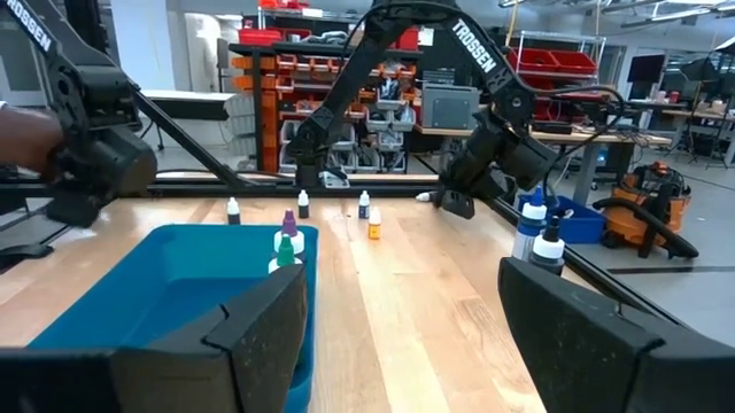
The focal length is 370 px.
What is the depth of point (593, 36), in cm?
435.9
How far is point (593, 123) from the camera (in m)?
3.317
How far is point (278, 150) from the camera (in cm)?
267.6
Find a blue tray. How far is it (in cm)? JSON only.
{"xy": [192, 265], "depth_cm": 44.1}
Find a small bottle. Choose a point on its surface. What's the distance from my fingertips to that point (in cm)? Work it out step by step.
Where the fingertips would meet: pixel (404, 271), depth ≈ 10.9 cm
Small bottle: pixel (547, 254), depth ≈ 37.0 cm
Forward = object depth - fingertip depth = 37.0 - 10.9 = 26.1 cm
Right of the fingertips ≈ 16.8 cm
Down from the fingertips ≈ 2.7 cm
Straight-line distance = √(forward² + right² + down²) = √(26.1² + 16.8² + 2.7²) = 31.2 cm
